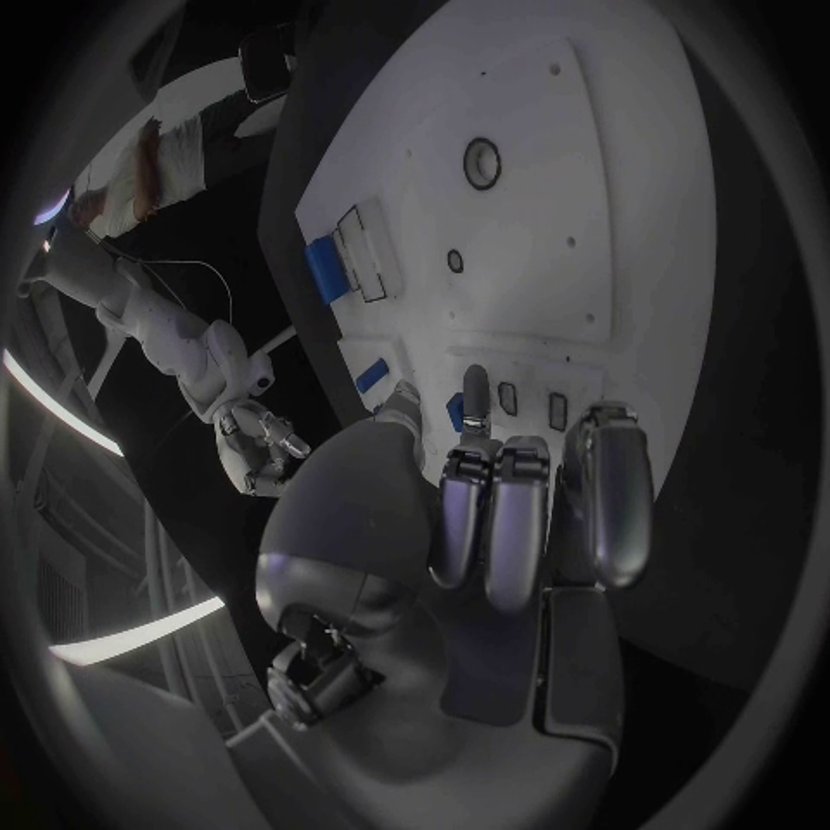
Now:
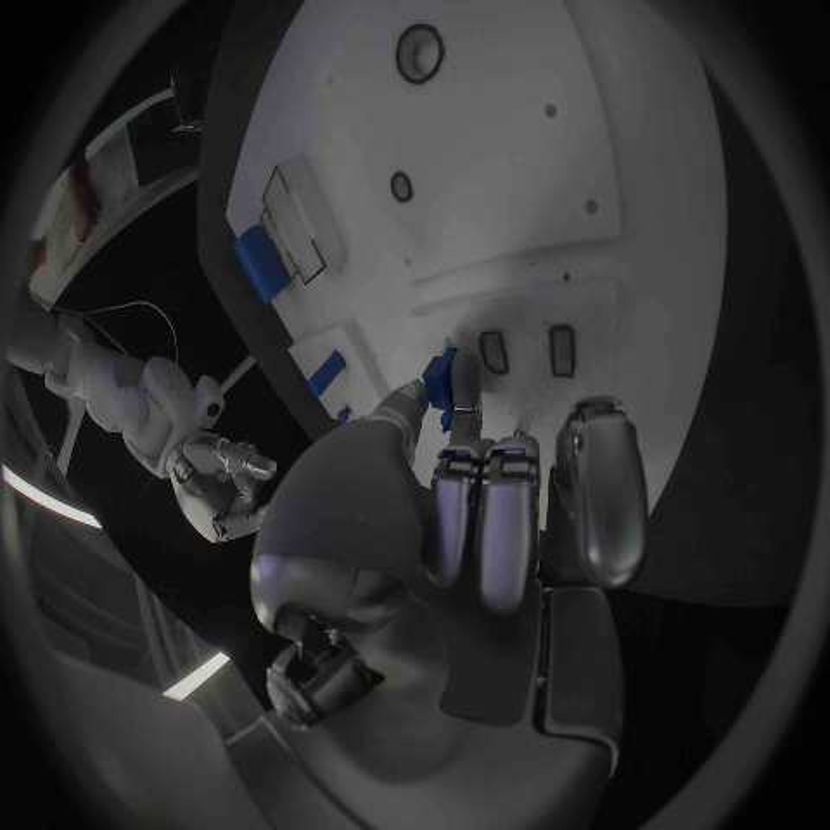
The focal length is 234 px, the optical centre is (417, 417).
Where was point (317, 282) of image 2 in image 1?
[376, 304]
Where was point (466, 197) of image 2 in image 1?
[501, 286]
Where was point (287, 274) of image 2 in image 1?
[349, 285]
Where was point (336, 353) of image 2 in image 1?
[381, 360]
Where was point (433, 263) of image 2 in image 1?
[471, 322]
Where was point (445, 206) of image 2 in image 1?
[486, 286]
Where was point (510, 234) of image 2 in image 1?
[529, 321]
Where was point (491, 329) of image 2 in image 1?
[508, 381]
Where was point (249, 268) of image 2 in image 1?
[316, 273]
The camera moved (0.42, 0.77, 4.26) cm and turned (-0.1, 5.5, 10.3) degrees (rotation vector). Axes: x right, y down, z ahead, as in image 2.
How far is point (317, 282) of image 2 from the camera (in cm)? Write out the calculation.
In image 1: (376, 304)
Lens distortion: too large to triangulate
Depth ≈ 18.6 cm
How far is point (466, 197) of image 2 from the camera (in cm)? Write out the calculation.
In image 1: (501, 286)
Lens distortion: too large to triangulate
Depth ≈ 8.2 cm
